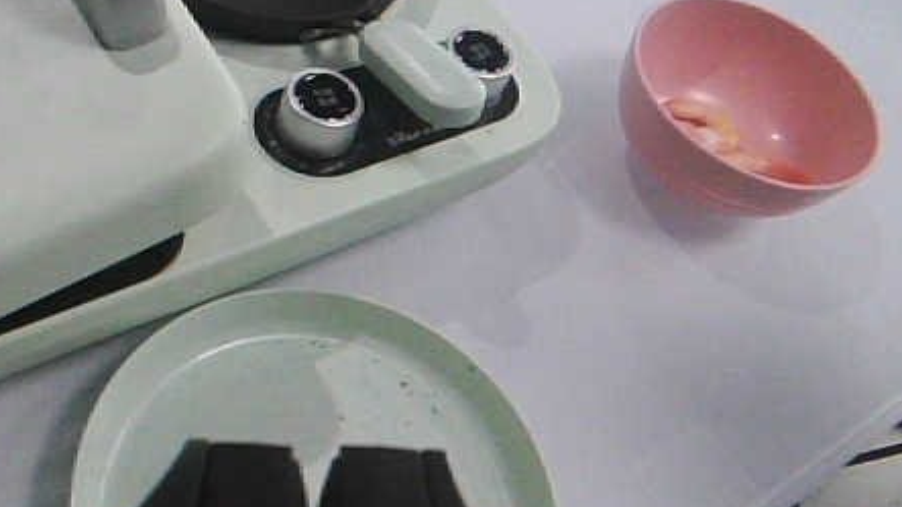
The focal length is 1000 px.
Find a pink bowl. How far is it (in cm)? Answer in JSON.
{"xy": [725, 60], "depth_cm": 56.2}
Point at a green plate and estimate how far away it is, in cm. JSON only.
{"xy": [308, 371], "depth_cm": 41.8}
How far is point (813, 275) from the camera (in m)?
0.528
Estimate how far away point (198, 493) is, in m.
0.102
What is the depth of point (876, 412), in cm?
48.5
